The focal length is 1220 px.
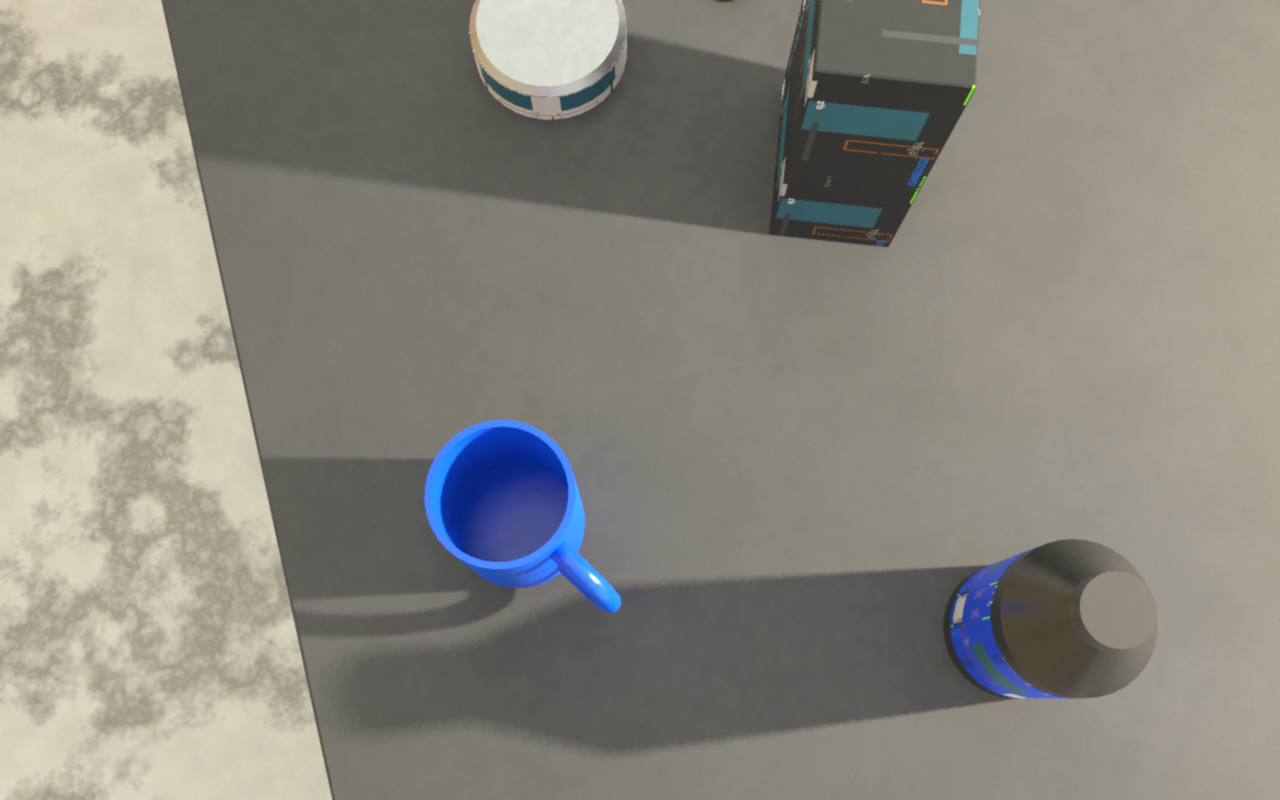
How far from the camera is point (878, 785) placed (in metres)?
0.598

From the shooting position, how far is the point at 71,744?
4.174 feet

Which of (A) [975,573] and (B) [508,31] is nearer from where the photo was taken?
(A) [975,573]

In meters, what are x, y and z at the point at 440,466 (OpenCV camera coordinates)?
(-0.089, 0.030, 0.545)

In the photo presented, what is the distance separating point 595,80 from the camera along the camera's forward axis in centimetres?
65.4

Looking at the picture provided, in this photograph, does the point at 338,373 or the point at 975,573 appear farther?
the point at 338,373

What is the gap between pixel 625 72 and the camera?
2.263 feet

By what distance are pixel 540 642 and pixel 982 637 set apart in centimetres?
21.4

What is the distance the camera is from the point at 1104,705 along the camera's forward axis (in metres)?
0.607

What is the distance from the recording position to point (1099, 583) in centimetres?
47.8

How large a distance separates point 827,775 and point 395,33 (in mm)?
465

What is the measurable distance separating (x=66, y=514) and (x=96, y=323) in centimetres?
21.7

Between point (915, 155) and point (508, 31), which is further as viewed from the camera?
point (508, 31)

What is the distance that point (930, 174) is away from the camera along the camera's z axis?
26.57 inches

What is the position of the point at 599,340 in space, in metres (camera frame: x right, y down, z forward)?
(-0.022, -0.032, 0.652)

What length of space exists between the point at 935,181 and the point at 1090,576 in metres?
0.262

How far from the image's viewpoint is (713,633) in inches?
24.24
